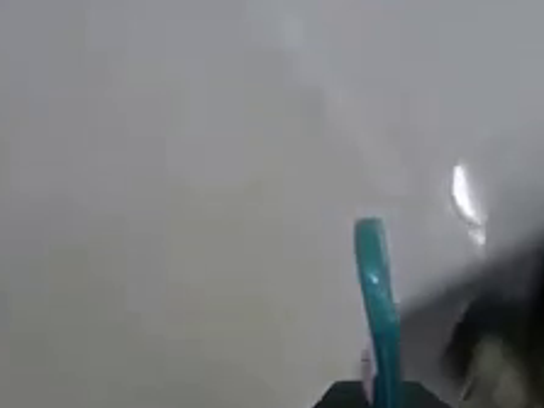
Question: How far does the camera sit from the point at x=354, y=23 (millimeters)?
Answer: approx. 318 mm

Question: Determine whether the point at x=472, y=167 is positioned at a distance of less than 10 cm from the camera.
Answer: no

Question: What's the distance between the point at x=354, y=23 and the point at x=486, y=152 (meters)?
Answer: approx. 0.073 m

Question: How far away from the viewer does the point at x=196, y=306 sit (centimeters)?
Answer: approx. 35.2 cm

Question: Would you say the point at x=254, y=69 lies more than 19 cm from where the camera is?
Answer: yes

